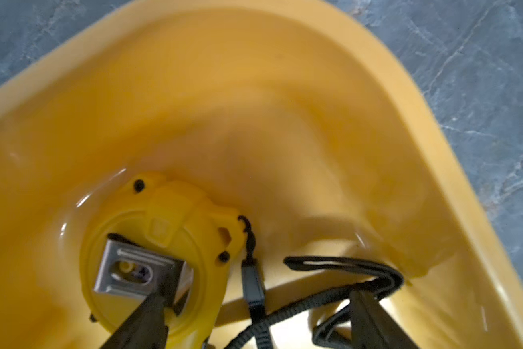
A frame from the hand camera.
the yellow tape measure at column 164, row 225 lateral position vs fingertips ... 1.3 inches left
forward distance from fingertips along the gripper's pointing direction to the yellow tape measure at column 164, row 225 ... 0.7 inches
Wrist image vertical direction from the gripper axis for the yellow tape measure at column 164, row 225 ... up
